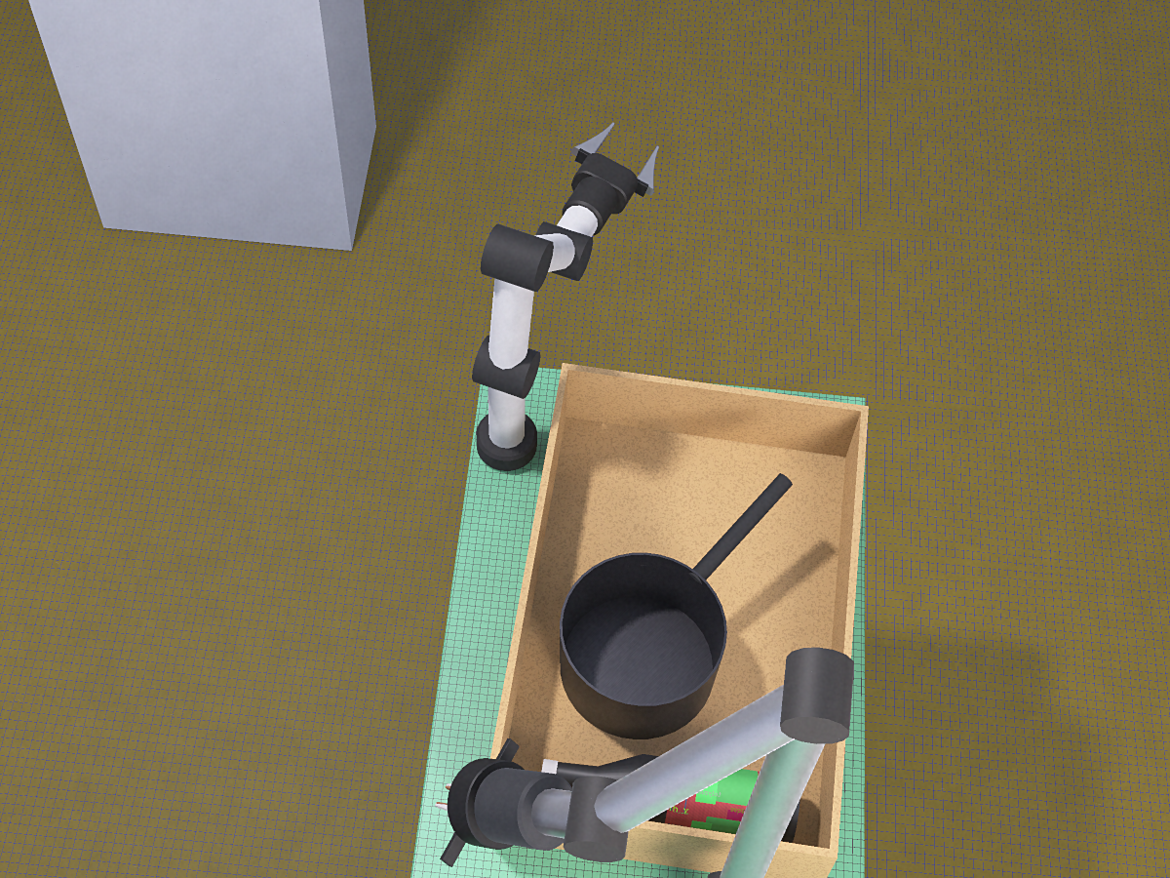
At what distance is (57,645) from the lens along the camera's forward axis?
2952 mm

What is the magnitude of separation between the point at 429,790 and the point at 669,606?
0.382m

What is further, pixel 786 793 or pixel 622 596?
pixel 622 596

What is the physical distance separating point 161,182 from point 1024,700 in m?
1.868

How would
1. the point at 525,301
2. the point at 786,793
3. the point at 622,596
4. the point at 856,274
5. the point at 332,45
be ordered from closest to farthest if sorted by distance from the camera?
the point at 786,793, the point at 525,301, the point at 622,596, the point at 332,45, the point at 856,274

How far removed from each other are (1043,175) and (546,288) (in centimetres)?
109.0

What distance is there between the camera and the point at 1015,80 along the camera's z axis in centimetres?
371.7

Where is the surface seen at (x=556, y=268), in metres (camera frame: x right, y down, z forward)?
(-0.036, -0.215, 2.153)

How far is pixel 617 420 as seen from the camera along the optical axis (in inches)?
90.58

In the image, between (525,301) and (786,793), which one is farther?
(525,301)

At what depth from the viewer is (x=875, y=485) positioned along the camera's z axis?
3178mm

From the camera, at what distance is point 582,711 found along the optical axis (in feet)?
6.809

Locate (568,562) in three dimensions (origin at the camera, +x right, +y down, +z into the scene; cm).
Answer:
(-2.1, 15.9, 219.8)

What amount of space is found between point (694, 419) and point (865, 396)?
3.562 ft

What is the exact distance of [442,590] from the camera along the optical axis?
9.952ft

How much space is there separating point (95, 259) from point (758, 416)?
1686mm

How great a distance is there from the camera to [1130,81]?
3.728 metres

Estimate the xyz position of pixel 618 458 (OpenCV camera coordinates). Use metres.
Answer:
(0.045, 0.025, 2.281)

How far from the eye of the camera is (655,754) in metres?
2.068

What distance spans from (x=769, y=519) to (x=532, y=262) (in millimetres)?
521

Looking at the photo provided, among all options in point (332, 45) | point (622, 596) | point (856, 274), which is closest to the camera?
point (622, 596)

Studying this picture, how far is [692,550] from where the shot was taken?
2.214m

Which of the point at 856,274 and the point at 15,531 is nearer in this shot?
the point at 15,531
